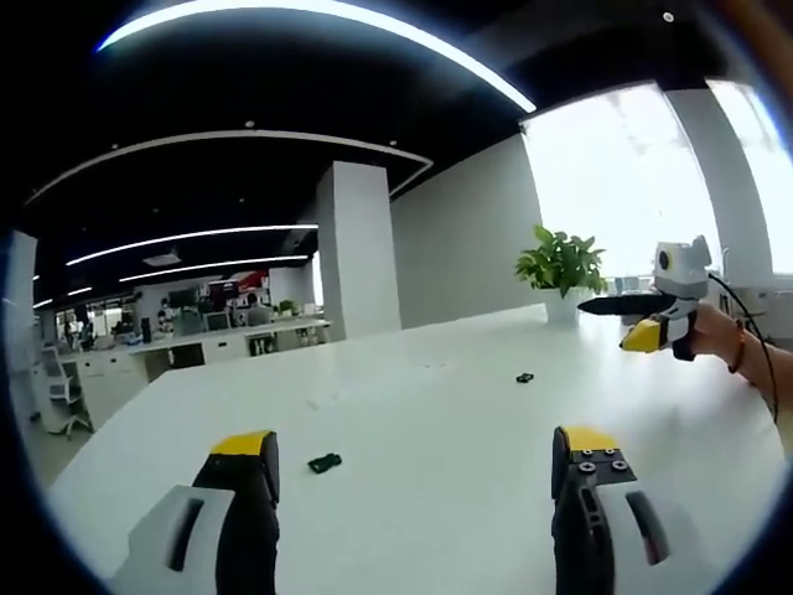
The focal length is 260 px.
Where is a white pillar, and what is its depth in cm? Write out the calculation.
Location: (353, 207)
Endpoints: (320, 252), (392, 245)
Size in pixels = √((392 − 320)² + (252 − 245)²) = 72 px
Physical size ≈ 80.4 cm
Depth = focal length × physical size ÷ size in pixels = 260 × 80.4 ÷ 72 = 290.3 cm
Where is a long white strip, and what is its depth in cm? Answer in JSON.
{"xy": [276, 259], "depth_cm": 488.7}
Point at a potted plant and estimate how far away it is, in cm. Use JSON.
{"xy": [563, 267], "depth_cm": 79.5}
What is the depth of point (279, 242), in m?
4.932
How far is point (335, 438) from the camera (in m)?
0.267
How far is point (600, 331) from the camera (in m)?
0.607
